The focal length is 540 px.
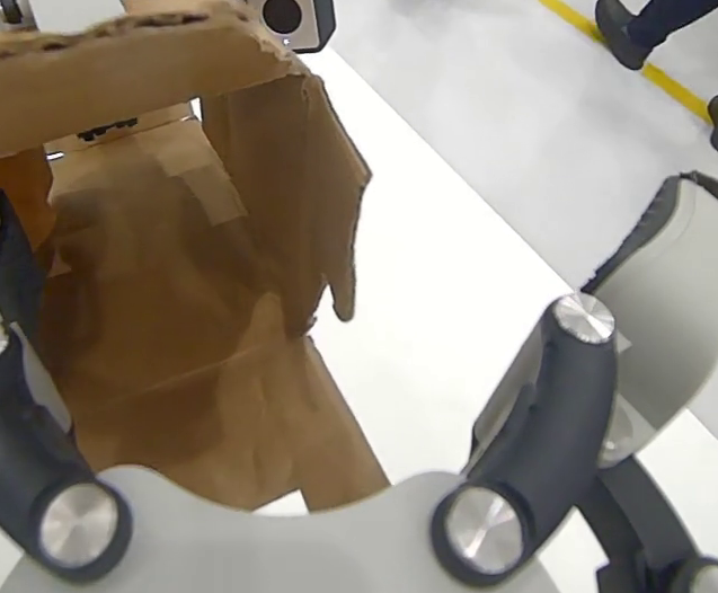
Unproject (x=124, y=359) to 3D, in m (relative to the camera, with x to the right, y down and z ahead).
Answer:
(-0.065, 0.017, 0.152)

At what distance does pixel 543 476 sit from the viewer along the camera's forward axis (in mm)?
72

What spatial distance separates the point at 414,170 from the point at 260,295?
1.556 ft

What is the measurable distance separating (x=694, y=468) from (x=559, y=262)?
873mm

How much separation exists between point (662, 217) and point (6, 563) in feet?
1.568

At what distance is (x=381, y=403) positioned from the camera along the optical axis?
19.71 inches

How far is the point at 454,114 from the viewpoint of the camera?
150.9cm

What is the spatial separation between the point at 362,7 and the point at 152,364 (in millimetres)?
1789

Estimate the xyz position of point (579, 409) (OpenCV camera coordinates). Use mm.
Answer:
(28, 14, 79)

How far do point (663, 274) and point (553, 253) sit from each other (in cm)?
134.3

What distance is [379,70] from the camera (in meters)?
1.535

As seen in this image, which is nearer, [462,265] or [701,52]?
[462,265]

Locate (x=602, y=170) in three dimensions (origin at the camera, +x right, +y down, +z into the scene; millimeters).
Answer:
(672, -344, 1515)

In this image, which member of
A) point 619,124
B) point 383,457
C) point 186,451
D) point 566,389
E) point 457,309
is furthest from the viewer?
point 619,124

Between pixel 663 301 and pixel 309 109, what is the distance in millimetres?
75

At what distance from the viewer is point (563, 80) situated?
1.661 metres

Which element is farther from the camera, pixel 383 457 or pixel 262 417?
pixel 383 457

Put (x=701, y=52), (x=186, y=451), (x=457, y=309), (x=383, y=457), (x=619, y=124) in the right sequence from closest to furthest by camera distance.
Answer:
(x=186, y=451) → (x=383, y=457) → (x=457, y=309) → (x=619, y=124) → (x=701, y=52)

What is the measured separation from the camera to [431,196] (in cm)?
60.0

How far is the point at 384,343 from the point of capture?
0.522m

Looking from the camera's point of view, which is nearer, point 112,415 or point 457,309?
point 112,415

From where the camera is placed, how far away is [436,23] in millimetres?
1678

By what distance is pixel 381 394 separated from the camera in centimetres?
50.4
